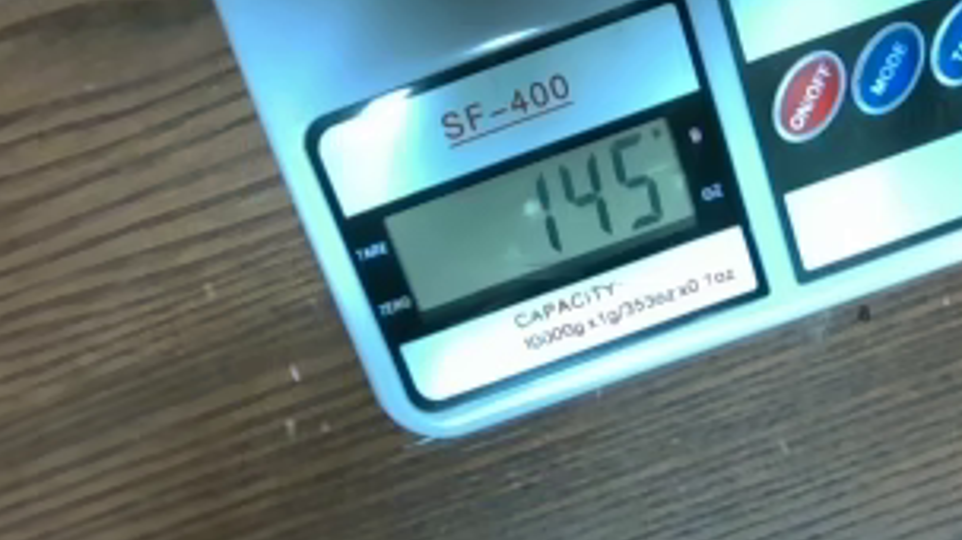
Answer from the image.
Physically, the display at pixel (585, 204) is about 5.2 centimetres in length.
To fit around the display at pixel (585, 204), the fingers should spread 1.8 centimetres.
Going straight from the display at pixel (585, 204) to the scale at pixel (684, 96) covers 2.5 centimetres.
